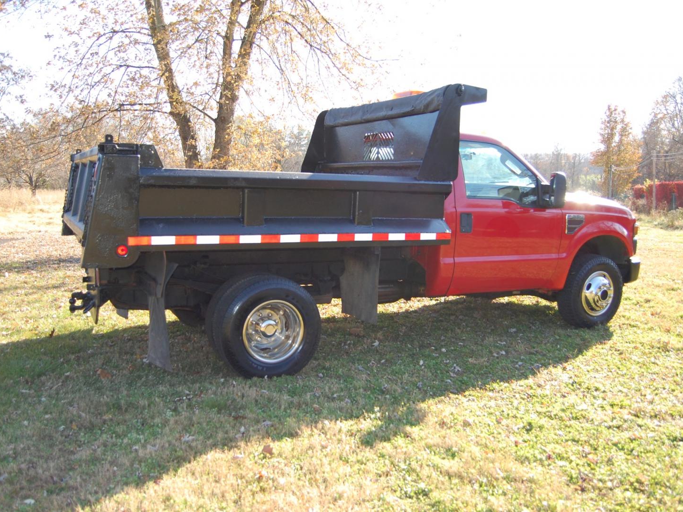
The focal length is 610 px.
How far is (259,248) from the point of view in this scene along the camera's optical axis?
15.5ft

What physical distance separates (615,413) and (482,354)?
5.18ft

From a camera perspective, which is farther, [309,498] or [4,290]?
[4,290]

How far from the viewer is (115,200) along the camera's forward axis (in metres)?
4.21

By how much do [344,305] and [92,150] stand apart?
8.67 ft

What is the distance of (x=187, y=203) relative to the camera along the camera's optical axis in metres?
4.45

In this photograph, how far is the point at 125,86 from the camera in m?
12.1

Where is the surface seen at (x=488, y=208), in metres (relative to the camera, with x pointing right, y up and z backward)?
(1.45, 0.47, -6.02)

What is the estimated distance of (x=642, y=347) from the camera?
6.15 meters

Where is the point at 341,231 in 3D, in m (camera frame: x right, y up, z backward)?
(0.00, 0.20, -5.00)

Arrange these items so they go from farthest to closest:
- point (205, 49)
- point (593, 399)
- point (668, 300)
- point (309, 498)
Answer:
point (205, 49) → point (668, 300) → point (593, 399) → point (309, 498)

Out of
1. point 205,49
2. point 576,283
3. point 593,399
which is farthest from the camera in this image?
point 205,49

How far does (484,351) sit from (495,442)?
214 centimetres

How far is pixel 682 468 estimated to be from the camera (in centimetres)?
362

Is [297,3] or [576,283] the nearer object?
[576,283]

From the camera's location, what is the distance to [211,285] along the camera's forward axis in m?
5.15

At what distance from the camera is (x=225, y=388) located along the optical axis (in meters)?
4.67

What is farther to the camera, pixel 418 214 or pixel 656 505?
pixel 418 214

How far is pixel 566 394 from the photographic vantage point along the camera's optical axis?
483cm

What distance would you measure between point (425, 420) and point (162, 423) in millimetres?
1784

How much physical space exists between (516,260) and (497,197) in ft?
2.26

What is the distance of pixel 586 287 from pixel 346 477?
4391 millimetres

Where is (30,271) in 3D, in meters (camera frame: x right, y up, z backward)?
(-5.61, -0.29, -10.93)
